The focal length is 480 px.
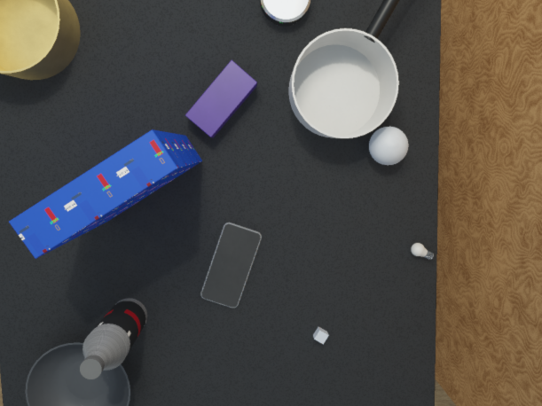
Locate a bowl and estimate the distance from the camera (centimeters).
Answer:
(72, 390), 88.4 centimeters

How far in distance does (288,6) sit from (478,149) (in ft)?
1.593

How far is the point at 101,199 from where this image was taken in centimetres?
56.1

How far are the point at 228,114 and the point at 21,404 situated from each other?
65.6cm

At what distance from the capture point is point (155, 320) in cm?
87.9

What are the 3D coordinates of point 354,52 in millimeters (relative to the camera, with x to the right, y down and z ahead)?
(146, -264, 834)

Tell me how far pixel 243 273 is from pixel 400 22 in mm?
526

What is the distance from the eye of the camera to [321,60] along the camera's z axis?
83.3 centimetres

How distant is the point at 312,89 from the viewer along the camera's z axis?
838 mm

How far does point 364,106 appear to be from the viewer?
84.5 centimetres

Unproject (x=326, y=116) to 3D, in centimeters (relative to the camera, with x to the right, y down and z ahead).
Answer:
(9.9, -15.4, 84.5)

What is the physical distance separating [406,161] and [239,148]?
11.99 inches

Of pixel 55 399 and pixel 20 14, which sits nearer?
pixel 20 14

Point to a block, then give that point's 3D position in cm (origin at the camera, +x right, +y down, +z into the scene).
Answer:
[222,99], at (-8.1, -17.2, 79.0)

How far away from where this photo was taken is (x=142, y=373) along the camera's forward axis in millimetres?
890

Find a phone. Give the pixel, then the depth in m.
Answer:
(231, 265), 0.865 m

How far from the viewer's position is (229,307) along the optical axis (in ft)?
2.871

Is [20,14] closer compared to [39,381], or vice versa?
[20,14]

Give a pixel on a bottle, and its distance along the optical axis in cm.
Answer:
(113, 338), 71.7 cm

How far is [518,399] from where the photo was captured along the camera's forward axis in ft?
2.791
